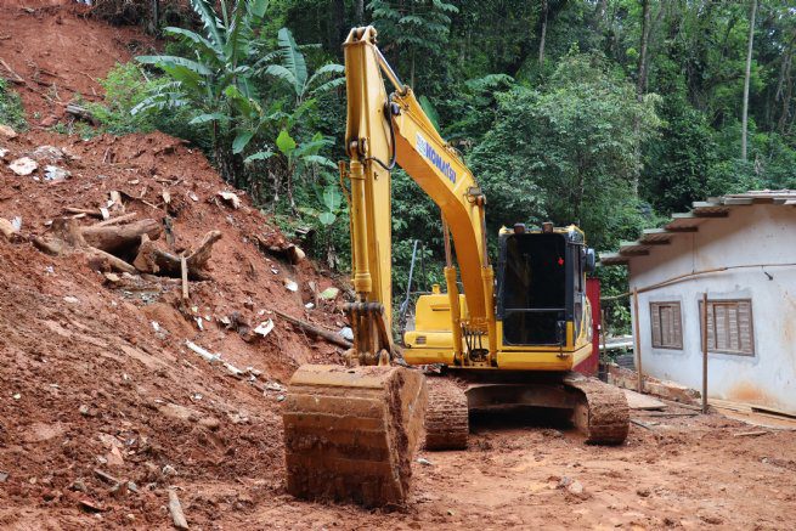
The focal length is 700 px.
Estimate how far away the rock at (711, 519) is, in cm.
479.5
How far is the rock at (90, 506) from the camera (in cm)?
374.0
